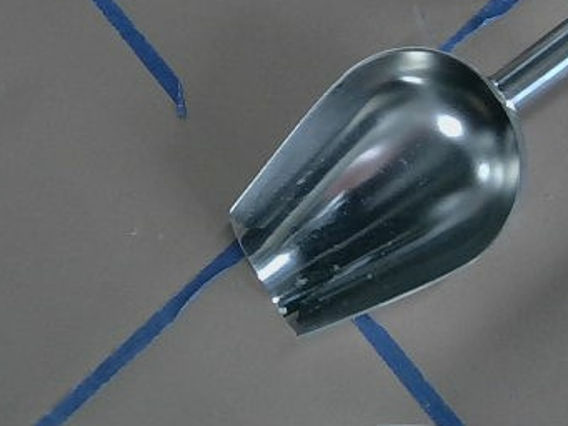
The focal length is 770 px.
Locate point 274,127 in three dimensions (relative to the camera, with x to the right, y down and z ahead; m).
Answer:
(-0.005, -0.043, 0.388)

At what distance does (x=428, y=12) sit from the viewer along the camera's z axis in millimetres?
363

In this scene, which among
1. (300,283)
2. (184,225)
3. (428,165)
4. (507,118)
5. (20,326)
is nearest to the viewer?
(507,118)

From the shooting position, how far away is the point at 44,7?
0.443 m

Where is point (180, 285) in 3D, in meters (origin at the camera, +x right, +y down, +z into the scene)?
(-0.052, 0.037, 0.400)

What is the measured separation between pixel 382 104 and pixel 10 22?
24.2cm

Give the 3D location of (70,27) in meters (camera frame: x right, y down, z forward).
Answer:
(-0.120, -0.105, 0.436)

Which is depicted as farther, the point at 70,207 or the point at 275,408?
the point at 70,207

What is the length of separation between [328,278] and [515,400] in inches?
3.85

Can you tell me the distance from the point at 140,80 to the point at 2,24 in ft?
0.333

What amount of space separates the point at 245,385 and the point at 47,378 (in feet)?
0.373

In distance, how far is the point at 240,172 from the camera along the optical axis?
1.290 feet

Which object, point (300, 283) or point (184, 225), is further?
point (184, 225)

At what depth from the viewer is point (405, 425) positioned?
1.164ft

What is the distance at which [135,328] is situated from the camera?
16.00 inches

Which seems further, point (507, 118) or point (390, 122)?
point (390, 122)

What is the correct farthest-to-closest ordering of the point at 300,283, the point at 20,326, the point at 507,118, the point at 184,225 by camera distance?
the point at 20,326 → the point at 184,225 → the point at 300,283 → the point at 507,118

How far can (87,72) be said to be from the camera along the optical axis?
0.430 m

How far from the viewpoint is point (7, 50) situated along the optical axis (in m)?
0.450

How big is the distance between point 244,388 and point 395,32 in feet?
0.620

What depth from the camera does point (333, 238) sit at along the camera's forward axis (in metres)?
0.353

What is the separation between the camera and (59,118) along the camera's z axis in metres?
0.433

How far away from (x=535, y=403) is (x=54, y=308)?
9.86 inches
